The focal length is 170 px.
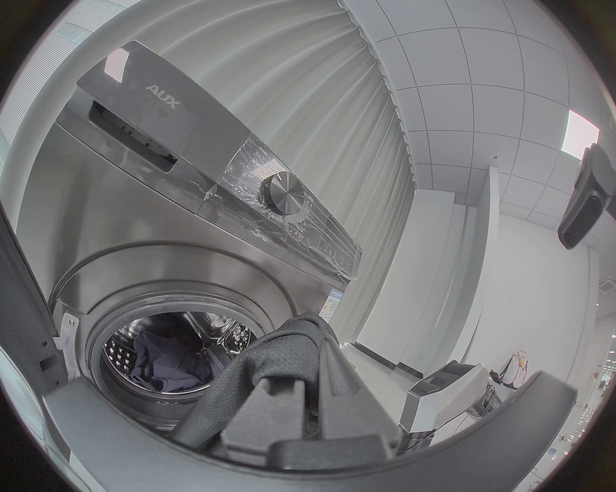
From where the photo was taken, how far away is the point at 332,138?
948mm

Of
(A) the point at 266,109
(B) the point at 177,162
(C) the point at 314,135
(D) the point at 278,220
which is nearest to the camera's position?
(B) the point at 177,162

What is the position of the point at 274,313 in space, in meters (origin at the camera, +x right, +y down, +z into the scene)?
(-0.061, 0.123, 0.283)

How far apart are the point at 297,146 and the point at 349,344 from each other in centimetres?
248.3

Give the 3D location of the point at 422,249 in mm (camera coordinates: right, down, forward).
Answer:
(1723, 64, 2206)

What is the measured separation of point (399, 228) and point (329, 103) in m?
1.972

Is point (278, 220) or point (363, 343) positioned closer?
point (278, 220)

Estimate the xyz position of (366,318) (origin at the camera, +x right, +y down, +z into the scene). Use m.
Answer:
(0.866, 1.081, 2.248)

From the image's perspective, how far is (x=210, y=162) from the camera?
0.487ft

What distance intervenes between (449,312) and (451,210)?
1572 millimetres

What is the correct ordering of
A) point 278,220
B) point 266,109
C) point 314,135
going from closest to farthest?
1. point 278,220
2. point 266,109
3. point 314,135

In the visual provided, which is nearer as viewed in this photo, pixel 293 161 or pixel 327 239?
pixel 327 239

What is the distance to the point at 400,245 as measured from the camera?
2.400m

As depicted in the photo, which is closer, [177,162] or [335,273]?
[177,162]

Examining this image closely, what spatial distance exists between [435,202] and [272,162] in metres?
3.088

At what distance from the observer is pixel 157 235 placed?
13.8cm

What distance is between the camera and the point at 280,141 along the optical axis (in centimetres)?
73.6

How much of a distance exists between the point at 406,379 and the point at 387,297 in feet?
3.820

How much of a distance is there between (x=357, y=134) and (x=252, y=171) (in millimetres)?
1273

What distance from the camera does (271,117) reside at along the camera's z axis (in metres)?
0.668

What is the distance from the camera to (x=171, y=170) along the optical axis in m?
0.128

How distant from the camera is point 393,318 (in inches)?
82.22

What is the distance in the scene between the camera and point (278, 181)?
20.2 cm
